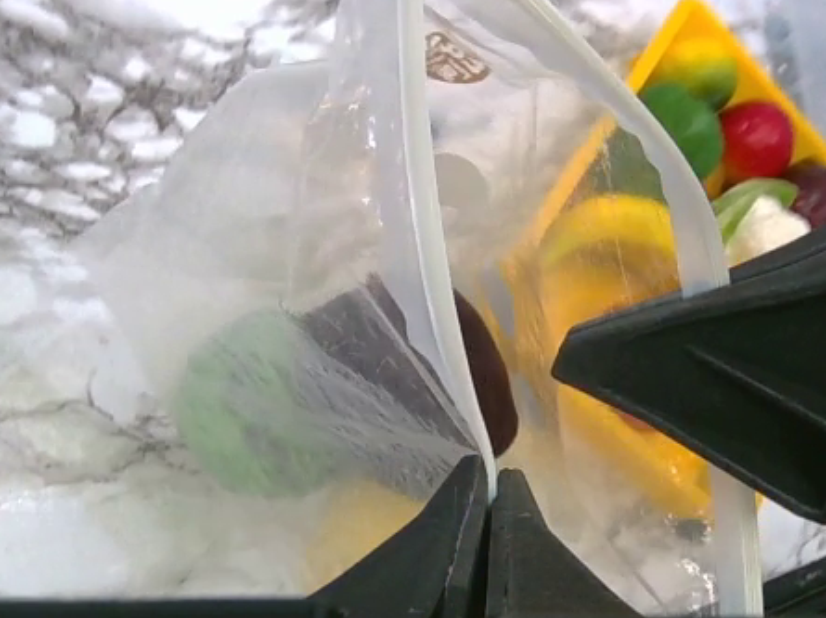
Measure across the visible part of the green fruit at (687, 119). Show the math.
Real size ≈ 7.2 cm
Edge pixels: (660, 82), (719, 163)
Size in pixels = √((719 − 660)² + (163 − 82)²) = 100 px
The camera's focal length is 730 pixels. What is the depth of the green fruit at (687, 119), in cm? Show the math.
Distance = focal length × real size / size in pixels = 730 × 7.2 / 100 = 52.6 cm
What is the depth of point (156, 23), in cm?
42.3
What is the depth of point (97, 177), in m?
0.389
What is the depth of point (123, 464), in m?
0.368
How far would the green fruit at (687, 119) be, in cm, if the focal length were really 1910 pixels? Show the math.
Distance = focal length × real size / size in pixels = 1910 × 7.2 / 100 = 137.5 cm
